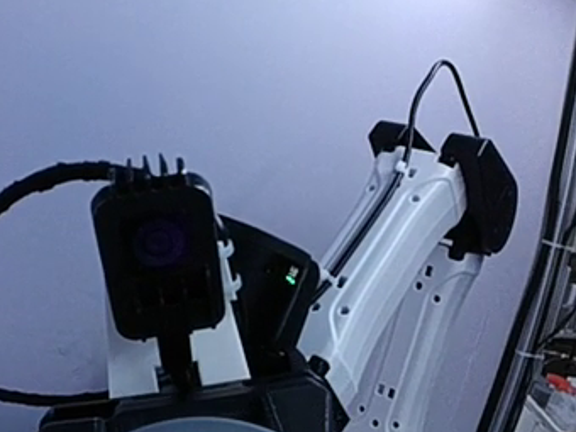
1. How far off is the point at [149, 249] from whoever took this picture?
16.9 cm
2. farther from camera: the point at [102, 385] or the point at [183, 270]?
the point at [102, 385]
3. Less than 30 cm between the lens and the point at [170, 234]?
yes
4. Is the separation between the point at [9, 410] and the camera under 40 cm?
no
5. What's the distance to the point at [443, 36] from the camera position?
69.1 cm
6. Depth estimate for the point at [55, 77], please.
63.4 cm
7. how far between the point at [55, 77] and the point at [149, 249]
54.3 cm
